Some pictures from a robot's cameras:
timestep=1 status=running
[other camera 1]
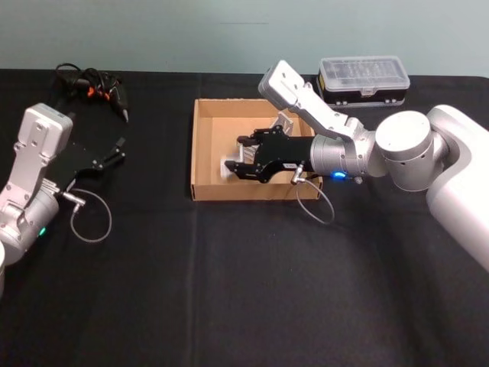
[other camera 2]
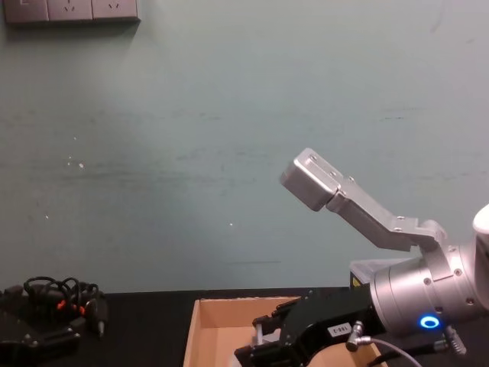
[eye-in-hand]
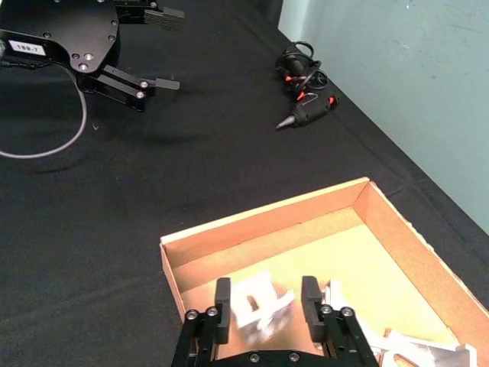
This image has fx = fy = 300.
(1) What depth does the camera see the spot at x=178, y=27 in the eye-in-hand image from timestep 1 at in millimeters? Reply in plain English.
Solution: About 269 mm.
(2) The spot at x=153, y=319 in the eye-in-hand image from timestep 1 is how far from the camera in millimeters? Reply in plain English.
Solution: About 209 mm from the camera.
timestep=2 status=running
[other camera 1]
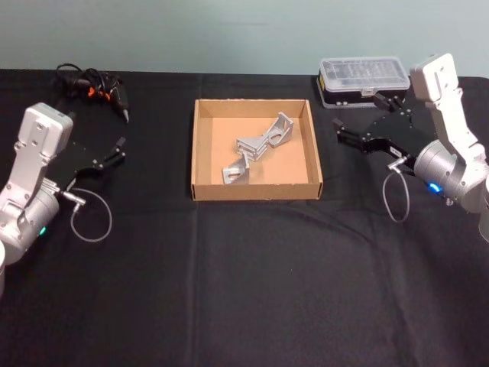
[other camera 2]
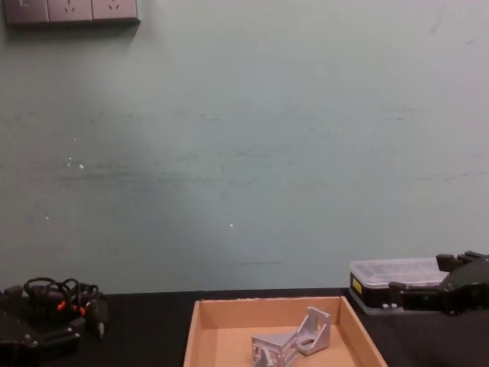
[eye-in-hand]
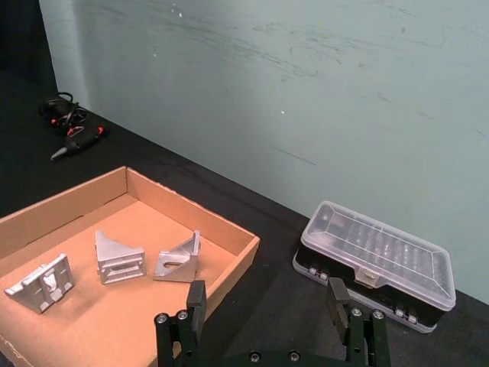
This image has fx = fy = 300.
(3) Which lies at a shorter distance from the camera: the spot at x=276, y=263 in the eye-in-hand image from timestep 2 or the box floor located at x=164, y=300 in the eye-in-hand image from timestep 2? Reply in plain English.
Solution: The box floor located at x=164, y=300 in the eye-in-hand image from timestep 2 sits closer.
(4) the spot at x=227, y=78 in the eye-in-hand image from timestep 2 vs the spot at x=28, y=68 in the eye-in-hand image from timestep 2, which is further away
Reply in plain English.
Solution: The spot at x=28, y=68 in the eye-in-hand image from timestep 2.
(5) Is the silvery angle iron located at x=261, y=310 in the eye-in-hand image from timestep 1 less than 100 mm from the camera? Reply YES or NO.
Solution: NO.
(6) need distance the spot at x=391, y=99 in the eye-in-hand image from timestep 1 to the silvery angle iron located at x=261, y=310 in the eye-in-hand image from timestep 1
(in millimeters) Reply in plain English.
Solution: About 662 mm.
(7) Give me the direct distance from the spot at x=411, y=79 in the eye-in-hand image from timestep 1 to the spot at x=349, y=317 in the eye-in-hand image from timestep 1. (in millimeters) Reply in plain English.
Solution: Looks like 668 mm.
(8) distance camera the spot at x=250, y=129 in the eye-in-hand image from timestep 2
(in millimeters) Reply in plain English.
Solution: 738 mm from the camera.
